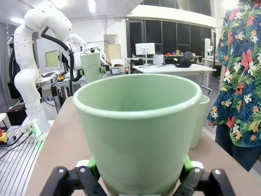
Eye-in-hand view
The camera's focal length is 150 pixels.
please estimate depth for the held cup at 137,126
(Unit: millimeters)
60 millimeters or so.
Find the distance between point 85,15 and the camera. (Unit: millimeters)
4247 millimeters or so.
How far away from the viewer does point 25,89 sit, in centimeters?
The camera is 65.2 centimeters from point 25,89.
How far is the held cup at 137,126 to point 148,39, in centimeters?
Estimated: 557.7 centimeters.
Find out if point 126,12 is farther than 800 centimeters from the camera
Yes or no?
no
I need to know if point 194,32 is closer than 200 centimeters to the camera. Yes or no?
no
